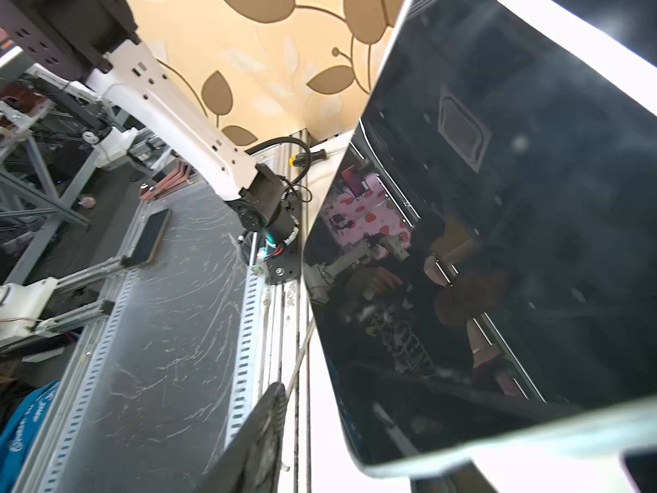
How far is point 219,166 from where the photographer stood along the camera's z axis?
0.387 m

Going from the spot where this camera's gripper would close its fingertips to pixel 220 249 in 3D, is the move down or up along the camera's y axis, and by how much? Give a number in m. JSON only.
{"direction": "up", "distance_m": 0.043}

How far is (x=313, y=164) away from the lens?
633 millimetres

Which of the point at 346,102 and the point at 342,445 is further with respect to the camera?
the point at 346,102

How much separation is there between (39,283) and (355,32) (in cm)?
100.1

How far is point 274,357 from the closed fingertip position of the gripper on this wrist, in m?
0.365

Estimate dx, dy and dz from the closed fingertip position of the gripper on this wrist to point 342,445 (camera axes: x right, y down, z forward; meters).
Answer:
(0.014, 0.178, 0.245)

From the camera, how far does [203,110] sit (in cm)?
67.9

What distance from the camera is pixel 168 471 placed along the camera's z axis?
41.8cm

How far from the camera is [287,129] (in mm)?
724

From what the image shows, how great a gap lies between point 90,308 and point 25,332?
200 mm

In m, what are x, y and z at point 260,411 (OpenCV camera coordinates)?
(-0.019, 0.042, 0.078)

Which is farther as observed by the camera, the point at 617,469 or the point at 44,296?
the point at 44,296

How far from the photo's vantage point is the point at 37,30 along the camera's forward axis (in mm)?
258

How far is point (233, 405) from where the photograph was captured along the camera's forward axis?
0.423 metres

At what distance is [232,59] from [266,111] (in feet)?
0.402

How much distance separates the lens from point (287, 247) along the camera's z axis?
521 millimetres

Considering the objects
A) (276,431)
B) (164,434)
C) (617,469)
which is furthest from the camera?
(164,434)

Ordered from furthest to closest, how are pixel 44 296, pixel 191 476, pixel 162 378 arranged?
pixel 44 296, pixel 162 378, pixel 191 476

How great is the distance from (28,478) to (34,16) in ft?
2.240

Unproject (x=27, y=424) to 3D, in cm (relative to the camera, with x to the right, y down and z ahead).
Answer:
(-70.8, 39.0, 70.3)

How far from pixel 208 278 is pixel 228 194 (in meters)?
0.240

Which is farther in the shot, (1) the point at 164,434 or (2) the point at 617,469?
(1) the point at 164,434

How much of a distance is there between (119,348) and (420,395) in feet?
2.185

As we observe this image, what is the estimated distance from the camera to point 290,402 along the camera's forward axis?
0.392 m

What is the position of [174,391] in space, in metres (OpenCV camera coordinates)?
(-0.256, 0.227, 0.483)

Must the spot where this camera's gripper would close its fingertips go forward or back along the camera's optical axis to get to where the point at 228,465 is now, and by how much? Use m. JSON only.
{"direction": "back", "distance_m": 0.033}
